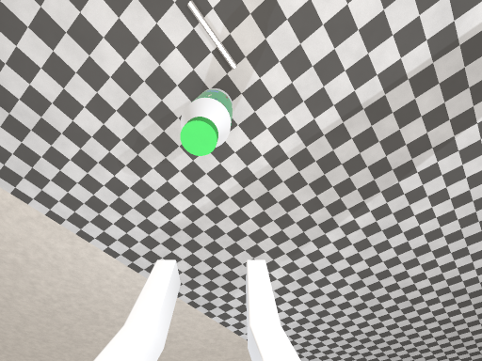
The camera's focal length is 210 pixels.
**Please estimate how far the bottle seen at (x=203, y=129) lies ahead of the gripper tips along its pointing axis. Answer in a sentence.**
The forward offset of the bottle seen at (x=203, y=129) from the gripper's fingertips along the tool axis is 11.0 cm.

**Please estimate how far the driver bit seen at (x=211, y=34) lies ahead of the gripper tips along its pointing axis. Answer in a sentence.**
The forward offset of the driver bit seen at (x=211, y=34) from the gripper's fingertips along the tool axis is 23.2 cm.

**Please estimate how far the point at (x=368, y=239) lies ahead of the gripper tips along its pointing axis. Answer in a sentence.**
The forward offset of the point at (x=368, y=239) from the gripper's fingertips along the tool axis is 23.9 cm.

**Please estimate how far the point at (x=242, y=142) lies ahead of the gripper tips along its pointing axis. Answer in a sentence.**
The forward offset of the point at (x=242, y=142) from the gripper's fingertips along the tool axis is 23.9 cm.

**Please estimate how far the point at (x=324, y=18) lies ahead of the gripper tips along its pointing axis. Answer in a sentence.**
The forward offset of the point at (x=324, y=18) from the gripper's fingertips along the tool axis is 23.7 cm.

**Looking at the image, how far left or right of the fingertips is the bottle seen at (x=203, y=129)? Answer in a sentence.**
The left/right displacement of the bottle seen at (x=203, y=129) relative to the tool tip is 1.7 cm to the left.

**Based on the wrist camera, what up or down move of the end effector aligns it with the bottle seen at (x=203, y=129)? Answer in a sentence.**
Viewed through the wrist-mounted camera, the bottle seen at (x=203, y=129) is displaced vertically from the gripper's boresight by 2.7 cm up.

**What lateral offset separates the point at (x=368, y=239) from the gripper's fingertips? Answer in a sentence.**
I need to move sideways to line up with the point at (x=368, y=239), and the move is 26.0 cm to the right.

